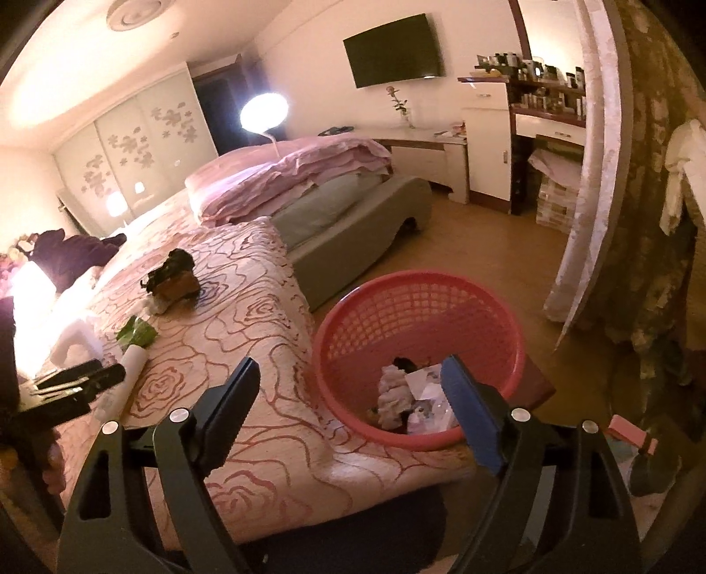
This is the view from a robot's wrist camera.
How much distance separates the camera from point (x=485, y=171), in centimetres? around 130.9 cm
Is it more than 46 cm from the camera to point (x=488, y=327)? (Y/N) N
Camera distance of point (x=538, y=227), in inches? around 47.3 in
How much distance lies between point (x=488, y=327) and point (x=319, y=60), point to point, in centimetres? around 308.8 cm
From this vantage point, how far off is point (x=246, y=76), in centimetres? around 283.3 cm
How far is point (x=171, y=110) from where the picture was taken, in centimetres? around 244.2 cm
